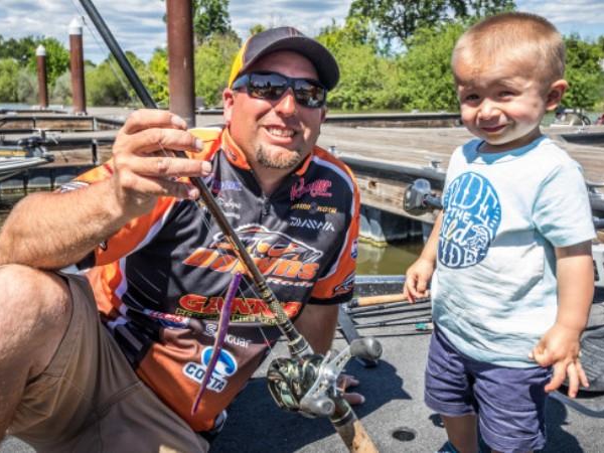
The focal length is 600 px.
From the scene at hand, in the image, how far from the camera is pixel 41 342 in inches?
59.5

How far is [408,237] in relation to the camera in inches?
395

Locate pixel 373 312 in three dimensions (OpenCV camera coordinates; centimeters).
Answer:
(43, 51, 355)

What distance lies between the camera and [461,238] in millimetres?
1859

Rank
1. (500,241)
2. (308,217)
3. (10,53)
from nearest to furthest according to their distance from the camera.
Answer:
(500,241)
(308,217)
(10,53)

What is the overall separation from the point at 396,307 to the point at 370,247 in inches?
240

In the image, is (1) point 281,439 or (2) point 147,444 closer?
(2) point 147,444

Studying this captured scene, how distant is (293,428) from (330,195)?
979mm

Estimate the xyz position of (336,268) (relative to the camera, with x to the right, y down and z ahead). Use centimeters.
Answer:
(13, 15, 221)

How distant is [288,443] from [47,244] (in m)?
1.30

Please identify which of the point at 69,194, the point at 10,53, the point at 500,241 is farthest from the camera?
the point at 10,53

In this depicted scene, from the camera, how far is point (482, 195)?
1.83 meters

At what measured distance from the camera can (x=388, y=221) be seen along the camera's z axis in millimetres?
9737

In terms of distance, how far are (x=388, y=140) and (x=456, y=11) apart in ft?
137

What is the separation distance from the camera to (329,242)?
83.0 inches

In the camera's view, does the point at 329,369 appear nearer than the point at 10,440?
Yes

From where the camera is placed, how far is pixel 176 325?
190 centimetres

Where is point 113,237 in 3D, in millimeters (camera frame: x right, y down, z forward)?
(-534, 30, 1716)

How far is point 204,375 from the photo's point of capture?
190 cm

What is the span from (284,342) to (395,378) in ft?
1.99

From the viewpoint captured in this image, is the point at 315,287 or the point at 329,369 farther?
the point at 315,287

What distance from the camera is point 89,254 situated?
5.47 feet

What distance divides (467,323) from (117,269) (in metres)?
1.11
